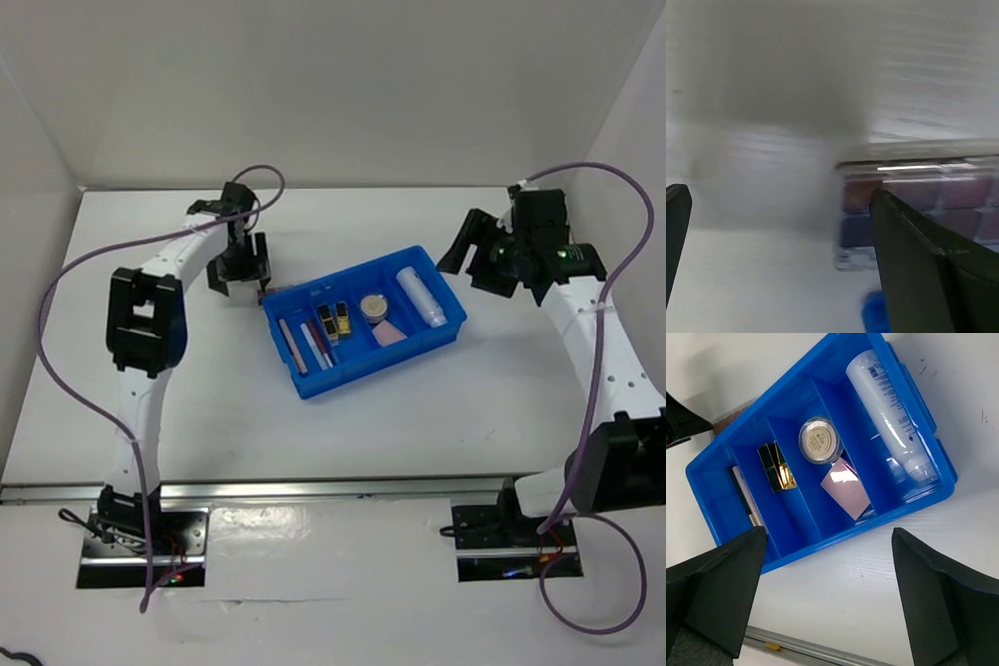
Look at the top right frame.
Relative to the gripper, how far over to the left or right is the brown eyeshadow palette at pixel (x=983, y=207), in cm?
That's 8.6 cm right.

